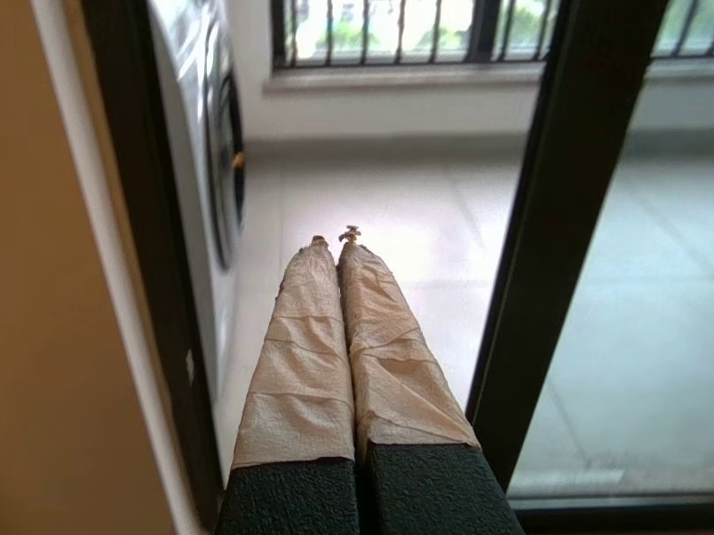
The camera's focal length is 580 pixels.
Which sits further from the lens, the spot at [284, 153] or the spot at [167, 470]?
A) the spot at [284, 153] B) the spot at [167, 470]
A)
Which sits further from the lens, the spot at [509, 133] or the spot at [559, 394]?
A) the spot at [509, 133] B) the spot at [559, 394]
A)
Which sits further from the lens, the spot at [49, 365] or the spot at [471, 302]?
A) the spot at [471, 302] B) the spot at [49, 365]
A)
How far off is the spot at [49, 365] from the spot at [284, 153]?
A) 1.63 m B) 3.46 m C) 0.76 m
A)
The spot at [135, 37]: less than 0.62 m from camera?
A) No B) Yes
B)
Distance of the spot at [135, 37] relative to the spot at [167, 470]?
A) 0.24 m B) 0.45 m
B)
